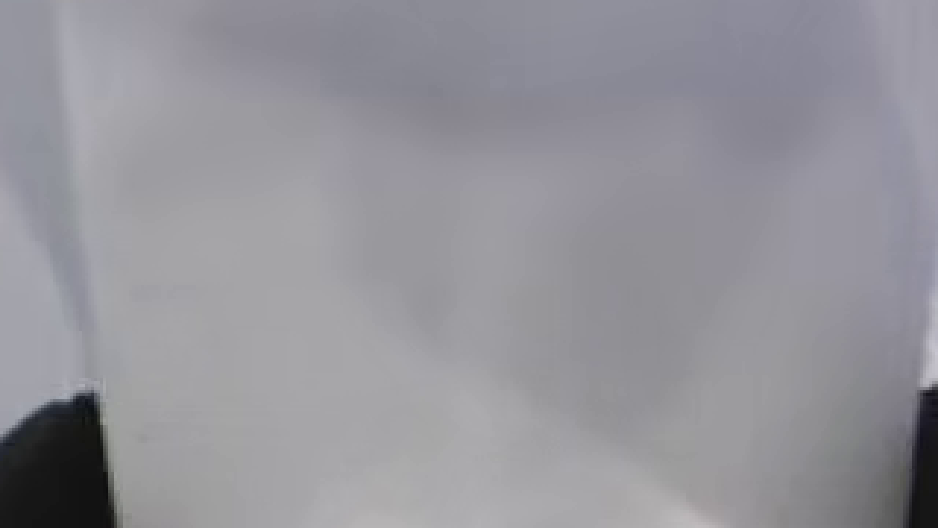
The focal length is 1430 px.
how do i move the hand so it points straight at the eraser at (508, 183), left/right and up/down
1 mm to the right, then 30 mm up
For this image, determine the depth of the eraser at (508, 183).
roughly 105 mm
